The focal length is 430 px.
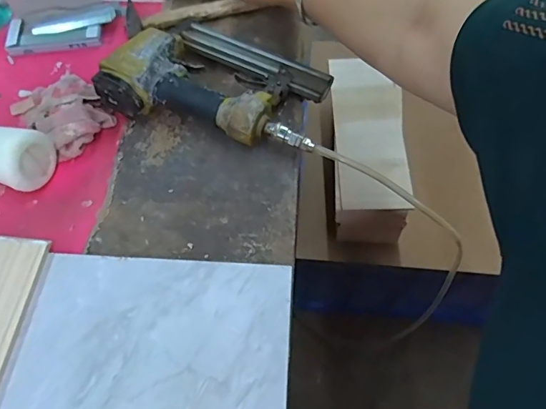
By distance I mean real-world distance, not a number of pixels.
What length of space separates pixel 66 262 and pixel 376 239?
457 mm

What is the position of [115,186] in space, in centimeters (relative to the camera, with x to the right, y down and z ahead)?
(-17.4, -2.0, 47.8)

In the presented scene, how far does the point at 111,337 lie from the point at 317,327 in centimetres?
72.9

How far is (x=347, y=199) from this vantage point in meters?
0.60

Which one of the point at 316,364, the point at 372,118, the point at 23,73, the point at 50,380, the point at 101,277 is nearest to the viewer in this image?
the point at 50,380

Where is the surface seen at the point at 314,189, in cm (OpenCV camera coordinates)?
(6.9, -2.4, 71.7)

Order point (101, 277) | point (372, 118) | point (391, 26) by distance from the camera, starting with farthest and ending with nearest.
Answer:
point (372, 118), point (101, 277), point (391, 26)

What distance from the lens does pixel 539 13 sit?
0.21 metres

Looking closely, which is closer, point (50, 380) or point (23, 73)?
point (50, 380)

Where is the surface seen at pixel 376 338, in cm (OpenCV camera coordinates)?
(21.2, 27.4, 88.2)

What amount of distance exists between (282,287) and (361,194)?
0.24m

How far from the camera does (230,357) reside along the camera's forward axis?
382 mm

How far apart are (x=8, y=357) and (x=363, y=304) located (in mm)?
801

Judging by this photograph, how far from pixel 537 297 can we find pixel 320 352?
909 mm

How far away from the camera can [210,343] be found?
1.271 feet

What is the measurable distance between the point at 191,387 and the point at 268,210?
187 mm

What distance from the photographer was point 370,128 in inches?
25.47

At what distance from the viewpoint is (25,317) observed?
403mm

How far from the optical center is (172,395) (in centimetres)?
37.0

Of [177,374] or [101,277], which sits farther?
[101,277]

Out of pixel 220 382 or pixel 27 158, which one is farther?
pixel 27 158

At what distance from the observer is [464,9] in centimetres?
27.5

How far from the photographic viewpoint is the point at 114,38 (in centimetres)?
57.9
